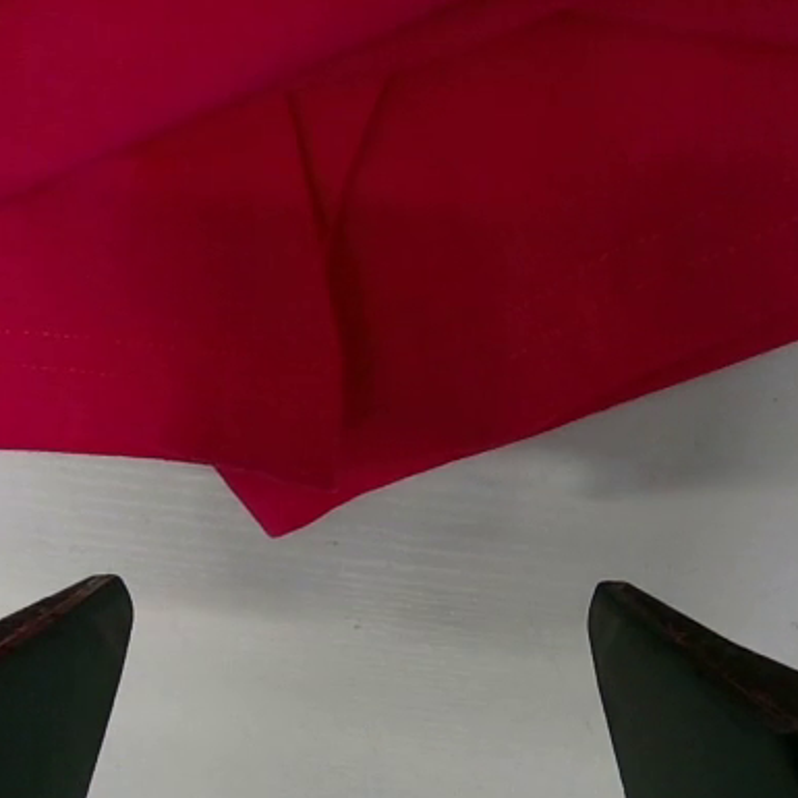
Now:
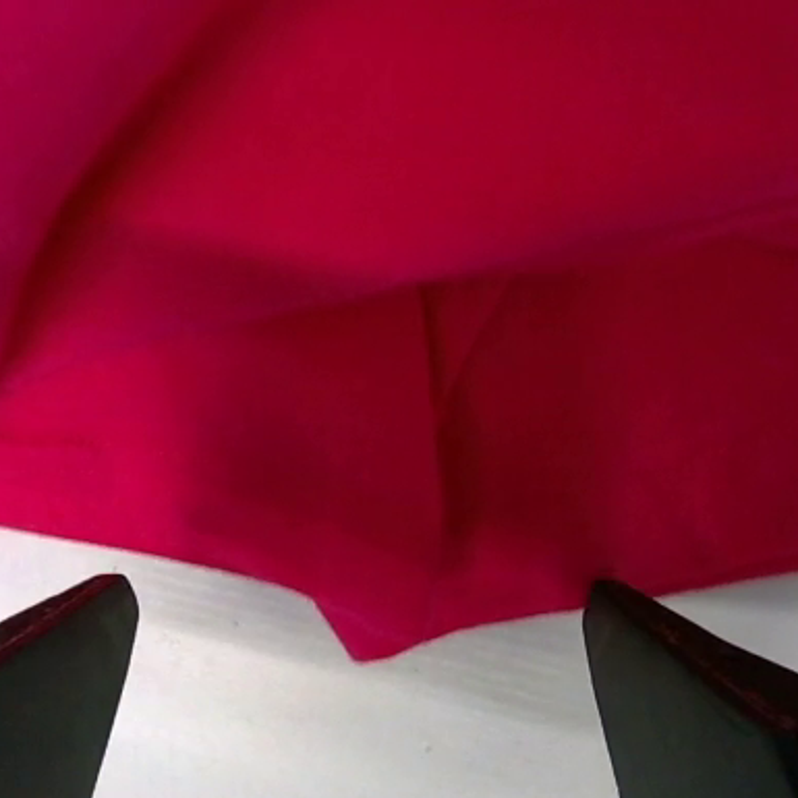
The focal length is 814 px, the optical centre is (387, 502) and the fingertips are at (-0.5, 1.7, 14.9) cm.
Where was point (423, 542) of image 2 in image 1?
[326, 396]
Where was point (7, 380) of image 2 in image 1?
out of view
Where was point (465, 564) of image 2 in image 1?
[371, 415]
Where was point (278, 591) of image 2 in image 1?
[184, 475]
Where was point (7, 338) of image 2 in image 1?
out of view
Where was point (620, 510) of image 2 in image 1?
[516, 334]
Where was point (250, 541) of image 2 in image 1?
[151, 422]
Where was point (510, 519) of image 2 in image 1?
[410, 359]
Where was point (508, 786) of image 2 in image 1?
[439, 654]
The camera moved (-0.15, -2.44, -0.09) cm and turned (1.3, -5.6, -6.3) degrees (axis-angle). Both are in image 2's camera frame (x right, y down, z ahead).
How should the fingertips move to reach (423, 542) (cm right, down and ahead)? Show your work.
Match in image 1: (326, 396)
Lens distortion: small
Without the rotation = (326, 396) rotated by (-1.3, 5.6, 6.3) degrees = (417, 413)
Parallax in y = 413 - 542 = -129 px
Pixels from centre = 413 - 502 = -89 px
Depth = (focal length * move down - pixels from centre * move ahead) / parallax = (814 * (-2.44) - (-89) * (-0.09)) / (-129) = (-1986.16 - 8.01) / (-129) = -1994.17 / (-129) = 15.5 cm
Right of the camera = (x - centre x) * depth / focal length = (423 - 387) * 15.5 / 814 = 0.7 cm
Down from the camera = (y - centre y) * depth / focal length = (542 - 502) * 15.5 / 814 = 0.8 cm
Offset = (right, down, depth) - fingertips = (0.7, 0.8, 15.5) - (-0.5, 1.7, 14.9) = (1.2, -0.9, 0.6) cm
Would the fingertips close on that exact spot? maybe
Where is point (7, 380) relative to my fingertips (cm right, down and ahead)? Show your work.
Match in image 1: out of view, so can't triangulate
Depth by eye ~ 14.7 cm
Right of the camera = (x - centre x) * depth / focal length = (7 - 387) * 14.7 / 814 = -6.9 cm
Down from the camera = (y - centre y) * depth / focal length = (380 - 502) * 14.7 / 814 = -2.2 cm
Offset = (right, down, depth) - fingertips = (-6.9, -2.2, 14.7) - (-0.5, 1.7, 14.9) = (-6.4, -3.9, -0.2) cm
Would the fingertips close on that exact spot? no
